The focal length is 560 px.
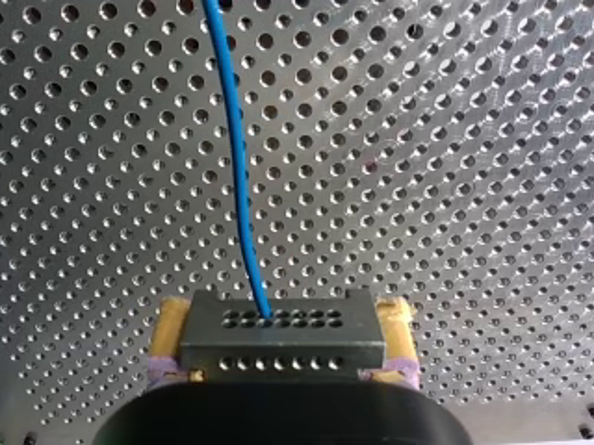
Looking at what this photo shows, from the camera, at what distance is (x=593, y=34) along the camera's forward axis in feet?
0.996

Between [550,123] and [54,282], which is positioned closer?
[550,123]

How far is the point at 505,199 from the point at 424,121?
0.258 feet

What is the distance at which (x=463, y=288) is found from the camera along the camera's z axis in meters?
0.405

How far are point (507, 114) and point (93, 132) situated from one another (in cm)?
23.8

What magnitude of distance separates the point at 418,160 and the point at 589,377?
9.89 inches

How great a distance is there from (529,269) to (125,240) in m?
0.276

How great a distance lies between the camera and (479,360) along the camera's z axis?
0.445 m

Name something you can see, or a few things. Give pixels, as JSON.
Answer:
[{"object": "connector", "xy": [281, 340]}]

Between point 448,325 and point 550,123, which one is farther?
point 448,325

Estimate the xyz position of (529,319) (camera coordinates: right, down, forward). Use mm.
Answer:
(172, 72, 419)

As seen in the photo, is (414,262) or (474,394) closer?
(414,262)

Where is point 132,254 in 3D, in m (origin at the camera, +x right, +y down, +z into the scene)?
(-0.113, 0.022, 0.379)

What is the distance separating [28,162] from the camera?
1.092ft

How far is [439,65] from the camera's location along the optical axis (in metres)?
0.308

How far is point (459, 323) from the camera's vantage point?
16.69 inches

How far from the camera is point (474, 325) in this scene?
42.5cm

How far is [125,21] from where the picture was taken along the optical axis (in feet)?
0.962
